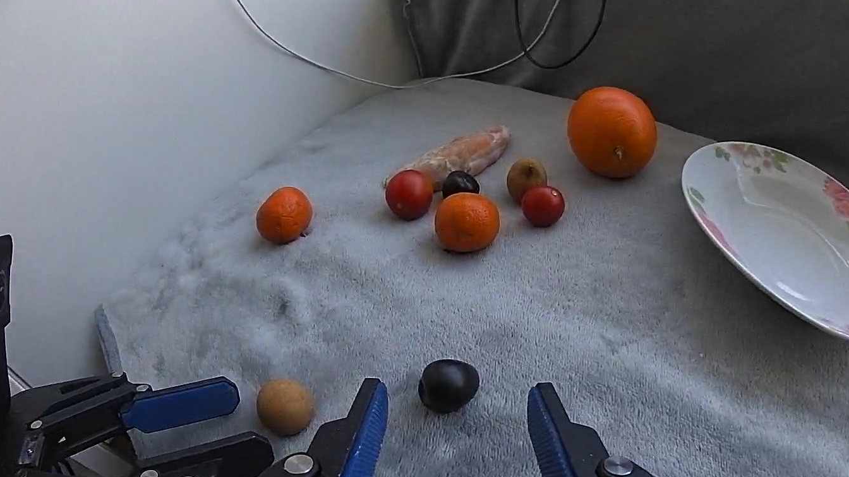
the dark plum est. width (mm) = 22
closest to lens, the small brownish fruit or the dark plum = dark plum
